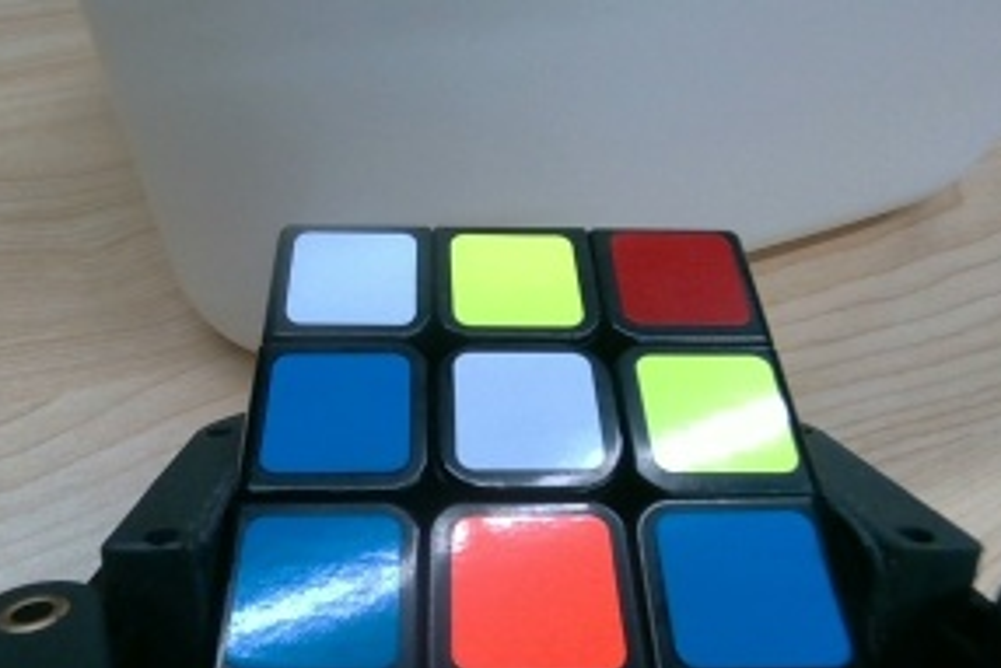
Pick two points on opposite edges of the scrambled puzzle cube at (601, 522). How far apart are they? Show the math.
Real size ≈ 5.9 cm
Edges: (236, 522), (820, 522)
Size in the image = 820 − 236 = 584 px
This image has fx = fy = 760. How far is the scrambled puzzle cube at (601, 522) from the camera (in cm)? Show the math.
Depth = focal length × real size / size in the image = 760 × 5.9 / 584 = 7.7 cm
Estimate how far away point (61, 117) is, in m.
0.241
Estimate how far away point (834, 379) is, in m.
0.204
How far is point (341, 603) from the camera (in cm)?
7.2
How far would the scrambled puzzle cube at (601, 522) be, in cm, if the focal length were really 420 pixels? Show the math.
Depth = focal length × real size / size in the image = 420 × 5.9 / 584 = 4.2 cm
